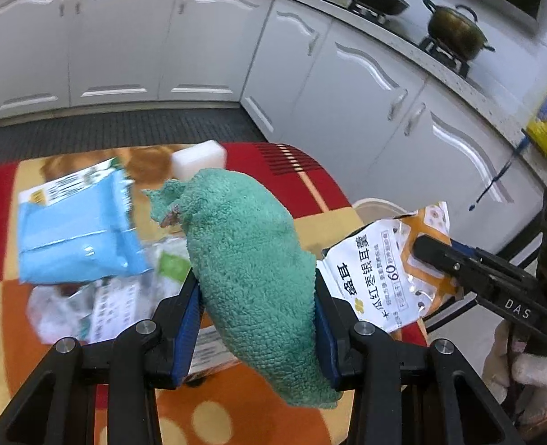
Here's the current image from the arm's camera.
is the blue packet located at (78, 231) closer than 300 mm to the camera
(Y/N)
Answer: Y.
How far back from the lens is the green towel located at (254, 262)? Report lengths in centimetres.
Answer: 10.0 cm.
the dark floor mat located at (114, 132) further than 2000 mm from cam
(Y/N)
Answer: N.
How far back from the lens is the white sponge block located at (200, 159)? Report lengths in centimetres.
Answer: 29.9 cm.
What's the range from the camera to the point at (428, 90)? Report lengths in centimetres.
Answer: 60.4 cm.
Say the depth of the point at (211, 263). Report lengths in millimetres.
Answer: 100 mm.
